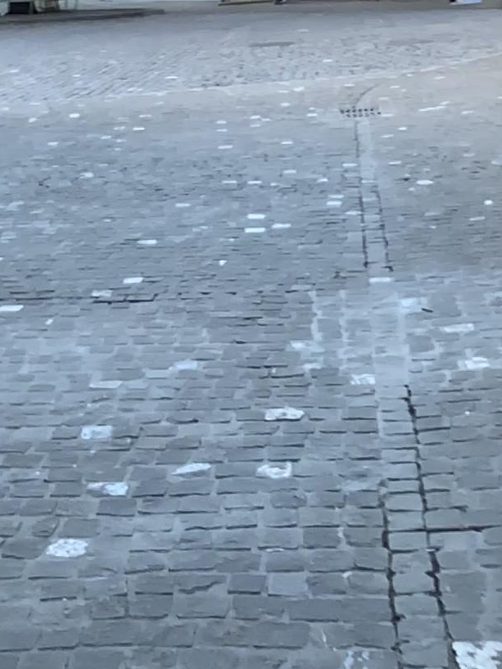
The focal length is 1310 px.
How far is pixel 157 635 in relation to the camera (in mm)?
2665

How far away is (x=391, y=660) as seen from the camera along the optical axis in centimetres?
253

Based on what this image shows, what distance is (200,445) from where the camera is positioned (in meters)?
3.70

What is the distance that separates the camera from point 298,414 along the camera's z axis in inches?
153

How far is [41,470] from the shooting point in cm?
356
